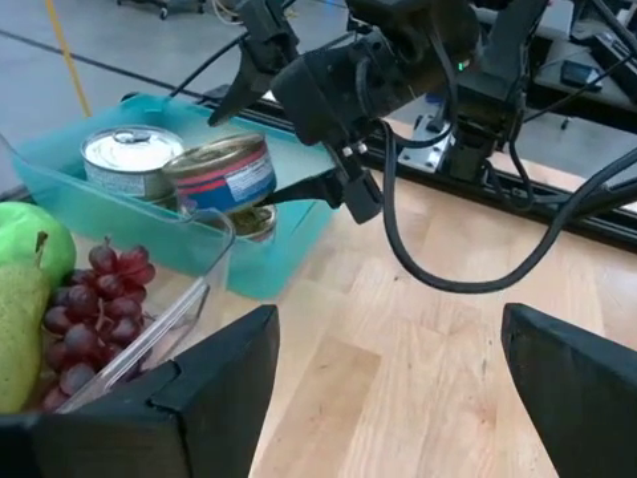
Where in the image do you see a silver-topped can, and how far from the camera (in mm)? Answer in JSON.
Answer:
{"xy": [129, 150], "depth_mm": 396}

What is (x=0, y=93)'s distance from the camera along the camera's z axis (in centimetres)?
241.7

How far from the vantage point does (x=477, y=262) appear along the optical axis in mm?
438

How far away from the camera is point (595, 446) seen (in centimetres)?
6.8

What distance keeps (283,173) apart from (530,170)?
1.154 ft

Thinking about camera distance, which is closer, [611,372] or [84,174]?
[611,372]

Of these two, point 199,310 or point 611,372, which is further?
point 199,310

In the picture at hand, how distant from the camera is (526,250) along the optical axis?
46.2 cm

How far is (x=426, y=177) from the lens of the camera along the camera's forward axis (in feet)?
1.777

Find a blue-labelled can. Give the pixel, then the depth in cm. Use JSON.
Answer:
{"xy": [220, 173], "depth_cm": 33.9}

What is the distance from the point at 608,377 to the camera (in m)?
0.064

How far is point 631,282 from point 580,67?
0.603 m

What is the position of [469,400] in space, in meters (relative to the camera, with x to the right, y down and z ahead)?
(0.112, 0.120, 0.309)

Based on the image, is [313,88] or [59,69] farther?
[59,69]

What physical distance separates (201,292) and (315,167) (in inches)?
11.23

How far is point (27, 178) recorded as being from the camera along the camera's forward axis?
36.9 centimetres

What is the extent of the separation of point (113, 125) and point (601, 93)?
815 millimetres

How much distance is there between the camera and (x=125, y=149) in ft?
1.303

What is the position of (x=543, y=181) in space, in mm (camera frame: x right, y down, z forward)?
(308, -79, 564)
